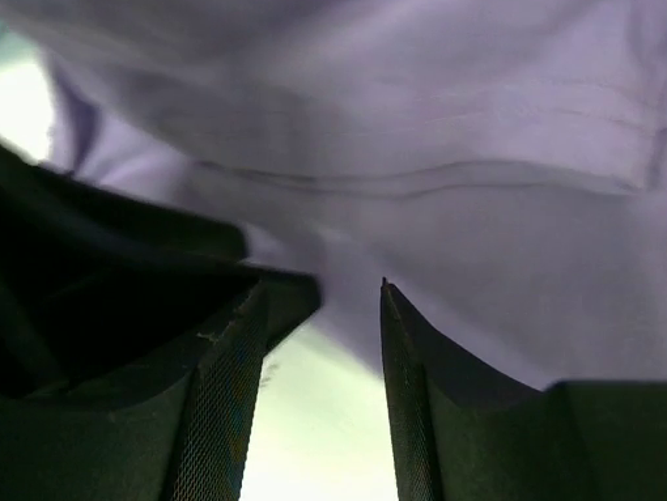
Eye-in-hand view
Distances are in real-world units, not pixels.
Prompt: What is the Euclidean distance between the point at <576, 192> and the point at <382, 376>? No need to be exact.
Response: around 4 in

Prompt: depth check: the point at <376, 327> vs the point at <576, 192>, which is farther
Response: the point at <376, 327>

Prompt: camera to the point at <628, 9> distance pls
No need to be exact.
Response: around 4 in

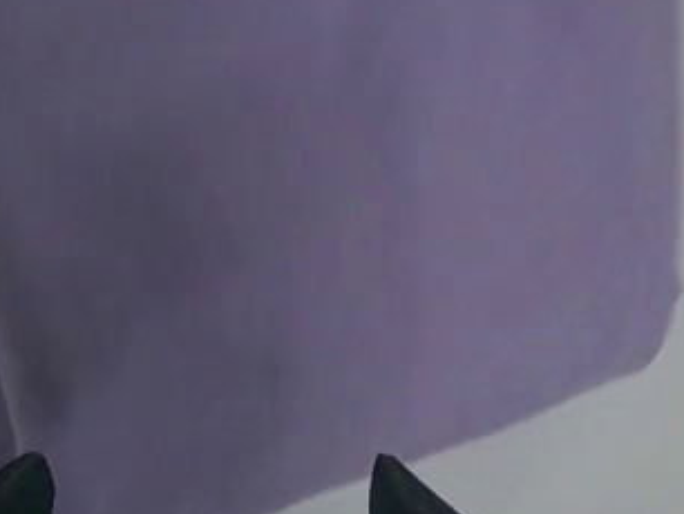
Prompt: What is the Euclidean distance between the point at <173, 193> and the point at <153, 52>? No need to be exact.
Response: around 1 in

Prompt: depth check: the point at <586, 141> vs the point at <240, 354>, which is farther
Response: the point at <586, 141>

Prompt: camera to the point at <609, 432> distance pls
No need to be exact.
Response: around 13 in

